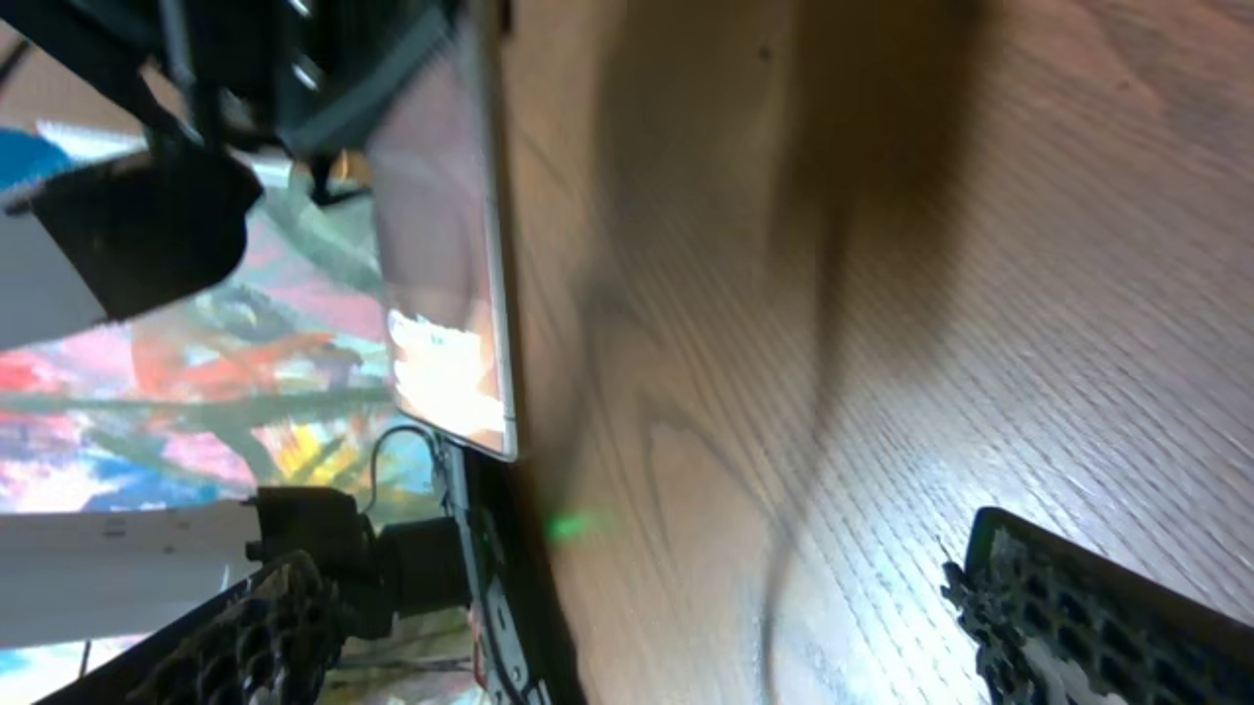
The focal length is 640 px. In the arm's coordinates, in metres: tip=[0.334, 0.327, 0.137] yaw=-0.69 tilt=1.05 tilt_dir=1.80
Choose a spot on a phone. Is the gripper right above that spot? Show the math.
Phone: pixel (437, 140)
Going straight down, the gripper lands at: (1038, 513)
Error right in the picture ≈ -0.081 m
Error up in the picture ≈ 0.099 m
Picture right, in the arm's axes = (cos(yaw), sin(yaw)) = (cos(-0.69), sin(-0.69)) = (0.771, -0.637)
Picture up, in the arm's axes = (-sin(yaw), cos(yaw)) = (0.637, 0.771)
Move = error right · picture right + error up · picture up = -0.081 · (0.771, -0.637) + 0.099 · (0.637, 0.771) = (0.001, 0.128) m
Goal = tip + move = (0.334, 0.327) + (0.001, 0.128) = (0.335, 0.455) m
Length of the move = √(0.001² + 0.128²) = 0.128 m
Lined up (within 0.02 m)? 0.128 ≥ 0.02, so no
